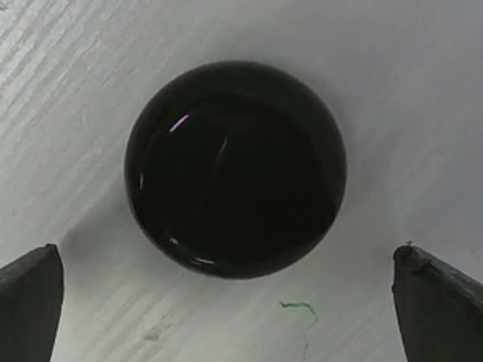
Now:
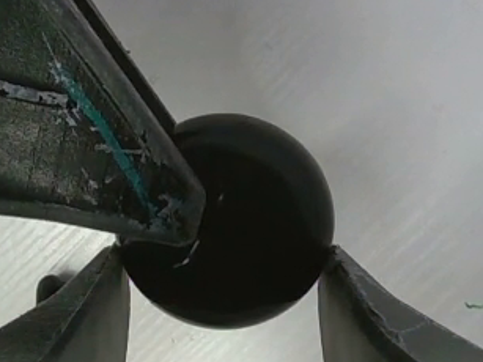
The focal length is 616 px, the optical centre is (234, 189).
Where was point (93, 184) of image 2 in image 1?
out of view
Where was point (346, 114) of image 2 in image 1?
[116, 89]
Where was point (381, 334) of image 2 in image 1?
on the gripper
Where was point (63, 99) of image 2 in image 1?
out of view
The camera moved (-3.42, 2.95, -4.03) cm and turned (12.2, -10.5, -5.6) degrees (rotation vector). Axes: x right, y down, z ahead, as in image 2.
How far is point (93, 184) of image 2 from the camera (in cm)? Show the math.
In image 1: out of view, so can't triangulate
Depth ≈ 11.8 cm
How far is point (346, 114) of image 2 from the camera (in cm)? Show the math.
In image 1: (116, 89)
Lens distortion: small
With the camera's turn undone = (116, 89) rotated by (-12.2, 10.5, 5.6) degrees = (235, 217)
Disparity in x = 235 - 346 = -111 px
Pixels from centre = 235 - 234 = 1 px
Depth = (focal length · move right - pixels from centre · move ahead) / disparity = (616 · (-3.42) - 1 · (-4.03)) / (-111) = (-2106.72 - (-4.03)) / (-111) = -2102.69 / (-111) = 18.9 cm
